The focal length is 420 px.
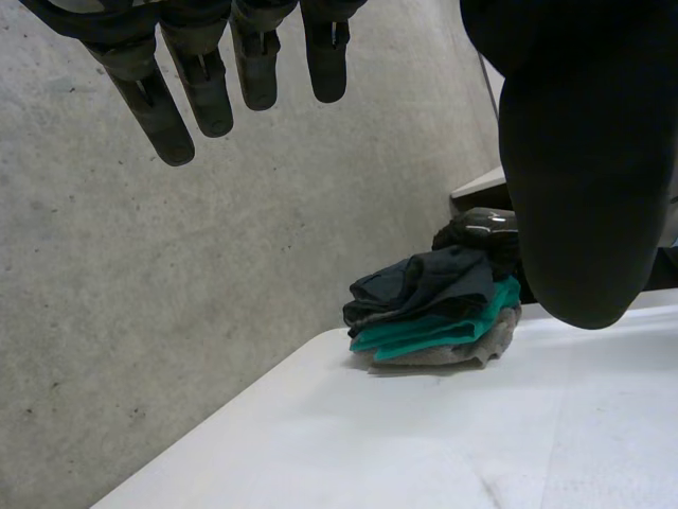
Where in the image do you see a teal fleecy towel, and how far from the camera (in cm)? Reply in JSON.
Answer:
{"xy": [424, 335], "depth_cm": 55.6}

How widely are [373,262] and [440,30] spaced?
144.0cm

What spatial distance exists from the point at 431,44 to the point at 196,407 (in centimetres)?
182.8

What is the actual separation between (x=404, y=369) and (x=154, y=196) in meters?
0.50

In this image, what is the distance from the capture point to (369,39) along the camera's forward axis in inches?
55.34

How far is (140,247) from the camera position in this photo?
66.8cm

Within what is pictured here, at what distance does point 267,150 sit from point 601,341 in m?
0.73

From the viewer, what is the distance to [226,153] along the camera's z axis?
840 millimetres

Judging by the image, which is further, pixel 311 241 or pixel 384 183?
pixel 384 183

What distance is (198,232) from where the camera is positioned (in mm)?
758

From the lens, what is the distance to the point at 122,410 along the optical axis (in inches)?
23.70

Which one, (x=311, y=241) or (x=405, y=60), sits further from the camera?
(x=405, y=60)

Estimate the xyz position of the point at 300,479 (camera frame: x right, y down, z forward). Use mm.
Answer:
(-43, 237, 442)

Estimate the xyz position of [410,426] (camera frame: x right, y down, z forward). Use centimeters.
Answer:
(7.9, 19.0, 46.7)

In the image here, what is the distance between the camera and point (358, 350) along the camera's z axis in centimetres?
65.6

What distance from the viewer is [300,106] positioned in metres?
1.06

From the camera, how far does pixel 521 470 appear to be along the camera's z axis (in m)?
0.35
